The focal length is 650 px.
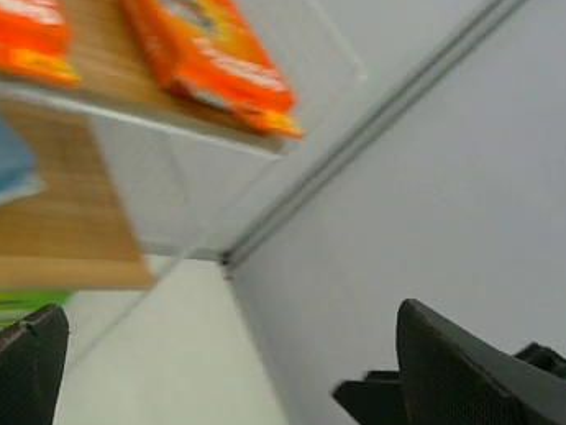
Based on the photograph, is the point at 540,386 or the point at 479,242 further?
the point at 479,242

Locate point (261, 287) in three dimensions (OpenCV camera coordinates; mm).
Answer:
(-37, 124, 1049)

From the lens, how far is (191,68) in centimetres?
35.4

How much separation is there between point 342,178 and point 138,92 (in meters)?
0.661

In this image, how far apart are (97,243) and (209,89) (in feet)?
0.596

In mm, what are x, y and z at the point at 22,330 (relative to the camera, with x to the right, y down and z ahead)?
(-49, 22, 117)

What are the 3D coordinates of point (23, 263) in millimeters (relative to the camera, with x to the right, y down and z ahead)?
(-177, 35, 423)

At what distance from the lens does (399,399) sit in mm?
357

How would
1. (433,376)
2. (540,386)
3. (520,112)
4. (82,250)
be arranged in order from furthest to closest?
(520,112)
(82,250)
(433,376)
(540,386)

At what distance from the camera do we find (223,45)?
0.406m

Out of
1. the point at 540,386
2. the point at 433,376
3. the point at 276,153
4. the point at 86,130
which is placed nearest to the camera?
the point at 540,386

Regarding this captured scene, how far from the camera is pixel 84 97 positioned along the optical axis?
31.0 centimetres

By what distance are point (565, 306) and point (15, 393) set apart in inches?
29.88

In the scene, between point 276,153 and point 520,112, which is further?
point 520,112

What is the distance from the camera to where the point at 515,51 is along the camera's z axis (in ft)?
2.779

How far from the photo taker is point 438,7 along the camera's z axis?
82.1 centimetres

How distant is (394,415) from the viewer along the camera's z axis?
13.99 inches

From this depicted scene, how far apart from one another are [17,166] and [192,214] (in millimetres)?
493

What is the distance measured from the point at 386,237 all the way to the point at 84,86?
66.6 centimetres

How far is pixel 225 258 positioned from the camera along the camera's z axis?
1.067 metres

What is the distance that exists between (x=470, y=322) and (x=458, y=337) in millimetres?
751

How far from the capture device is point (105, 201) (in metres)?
0.523

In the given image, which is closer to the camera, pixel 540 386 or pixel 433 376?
pixel 540 386
